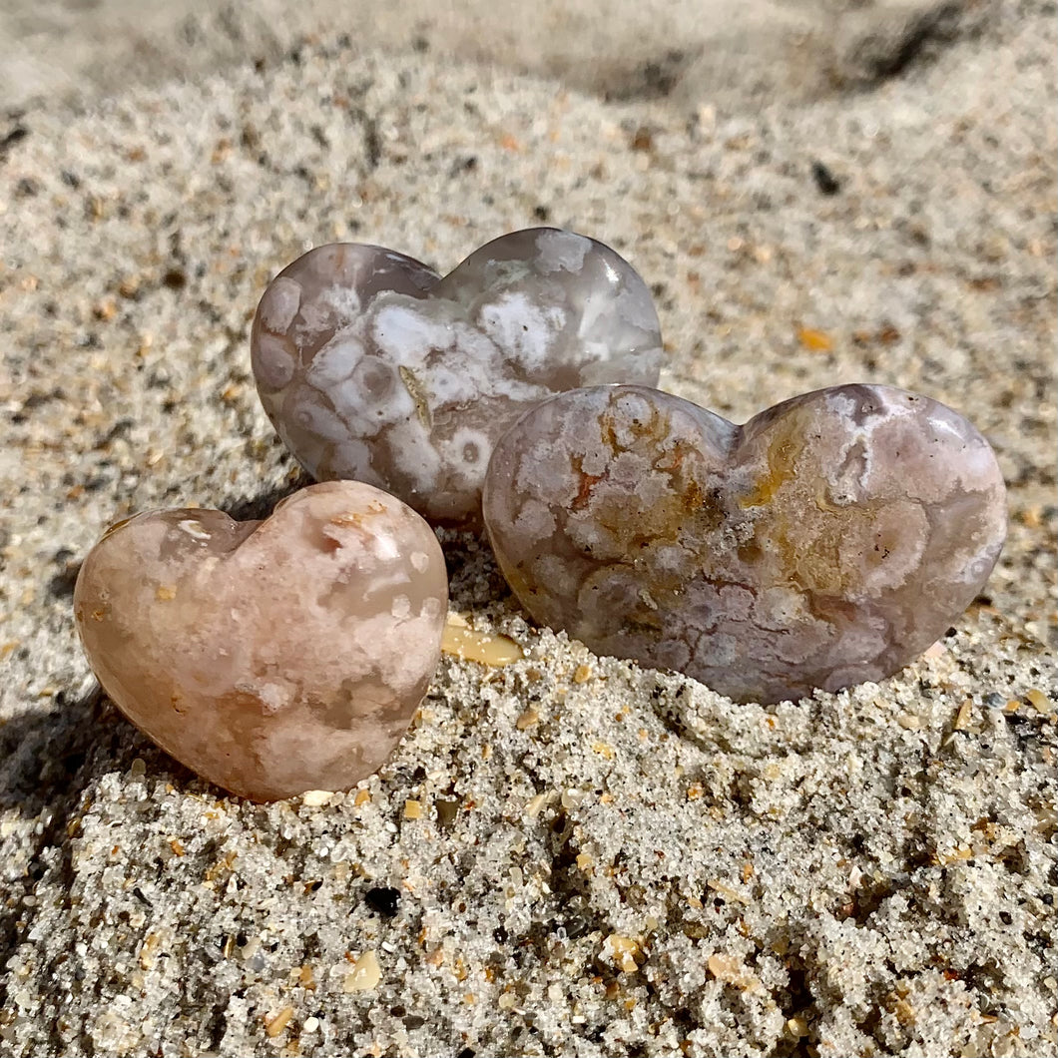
Estimate the actual length of the pink agate heart at pixel (746, 529). Tell me briefly.
around 2.1 in
